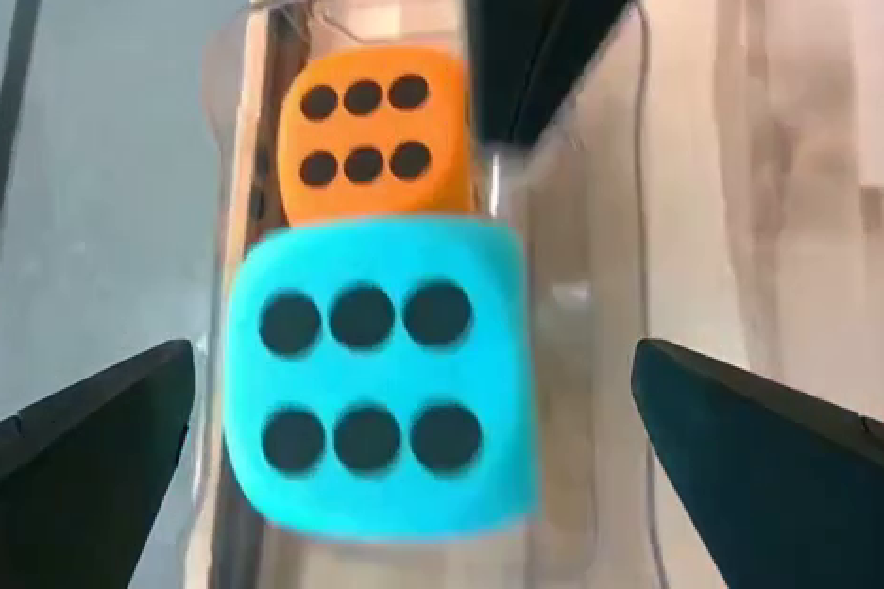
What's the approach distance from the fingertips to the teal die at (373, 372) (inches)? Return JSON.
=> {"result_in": 1.3}
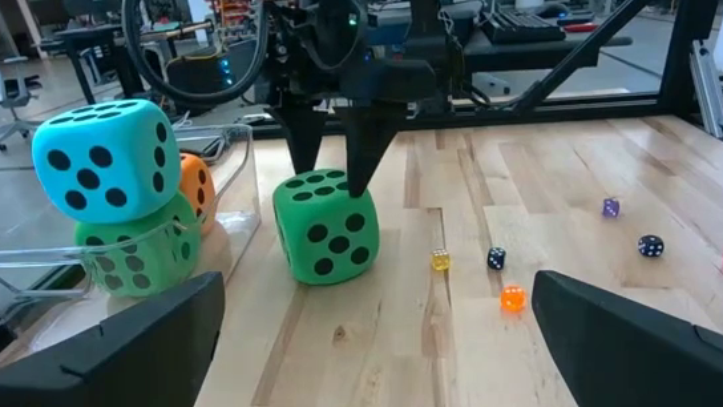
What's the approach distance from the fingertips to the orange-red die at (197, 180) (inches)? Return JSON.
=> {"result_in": 13.7}
